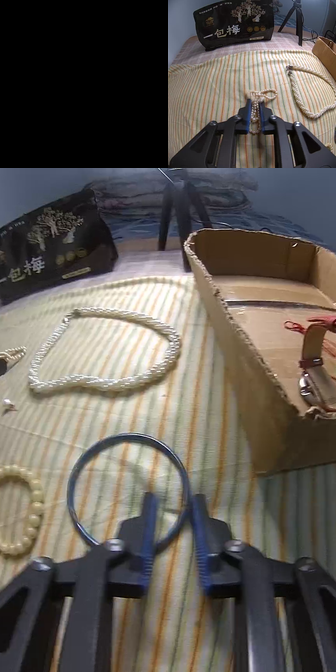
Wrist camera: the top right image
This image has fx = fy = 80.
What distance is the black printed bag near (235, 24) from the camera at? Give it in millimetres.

About 175 millimetres.

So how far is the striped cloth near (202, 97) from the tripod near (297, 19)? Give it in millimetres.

About 374 millimetres.

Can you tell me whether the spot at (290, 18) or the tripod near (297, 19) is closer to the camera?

The tripod near (297, 19).

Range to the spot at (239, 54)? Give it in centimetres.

About 18 centimetres.

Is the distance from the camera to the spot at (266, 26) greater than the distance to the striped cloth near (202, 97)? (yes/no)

Yes.

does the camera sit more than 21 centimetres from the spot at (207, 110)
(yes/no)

No.

